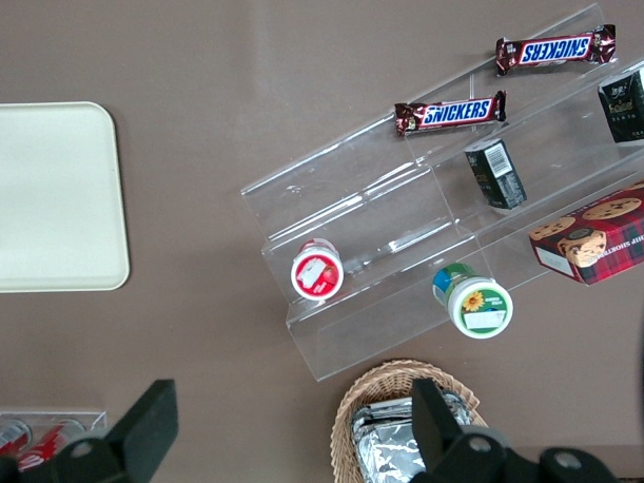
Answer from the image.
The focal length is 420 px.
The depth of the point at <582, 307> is 57.7 cm.
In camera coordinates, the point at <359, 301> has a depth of 55.6 cm.
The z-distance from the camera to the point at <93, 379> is 61.7 cm.
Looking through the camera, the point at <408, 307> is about 50.1 cm away.
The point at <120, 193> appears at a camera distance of 56.3 cm.
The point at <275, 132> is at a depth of 54.5 cm.
